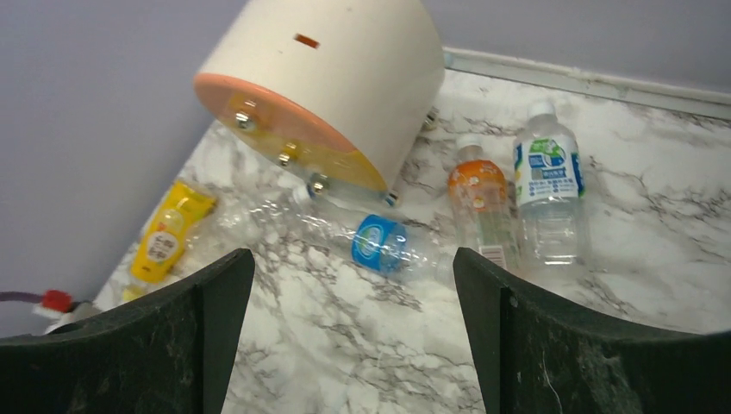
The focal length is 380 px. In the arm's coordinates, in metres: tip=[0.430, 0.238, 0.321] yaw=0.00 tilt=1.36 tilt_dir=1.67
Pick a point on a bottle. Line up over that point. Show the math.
Bottle: pixel (478, 185)
Going straight down, the gripper lands at: (471, 342)
Error right in the image ≈ 0.037 m
Error up in the image ≈ 0.151 m
Image right, in the arm's axes = (cos(yaw), sin(yaw)) = (cos(0.00), sin(0.00)) = (1.000, 0.000)
Image up, in the arm's axes = (-sin(yaw), cos(yaw)) = (0.000, 1.000)
Move = error right × image right + error up × image up = 0.037 × (1.000, 0.000) + 0.151 × (0.000, 1.000) = (0.037, 0.151) m
Goal = tip + move = (0.430, 0.238) + (0.037, 0.151) = (0.467, 0.389) m
Length of the move = √(0.037² + 0.151²) = 0.155 m
Lined up already (within 0.02 m)? 0.155 ≥ 0.02, so no
